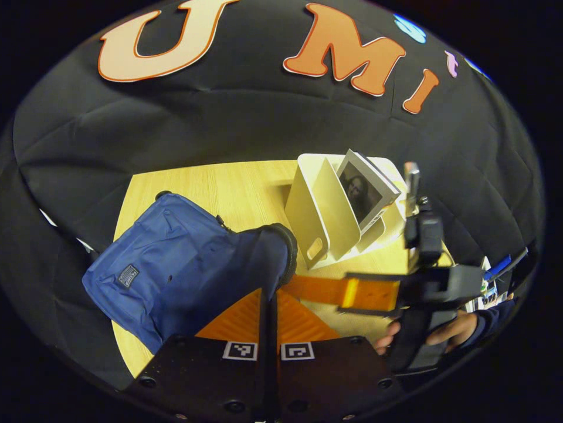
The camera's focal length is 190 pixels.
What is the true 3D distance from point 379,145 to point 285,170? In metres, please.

roughly 0.438 metres

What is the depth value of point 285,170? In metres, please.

roughly 0.668 metres

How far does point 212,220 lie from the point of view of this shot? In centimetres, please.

roughly 35.5 centimetres

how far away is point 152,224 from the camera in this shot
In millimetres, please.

roughly 306 millimetres

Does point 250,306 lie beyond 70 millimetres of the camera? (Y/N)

Y

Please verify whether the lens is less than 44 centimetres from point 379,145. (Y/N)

N

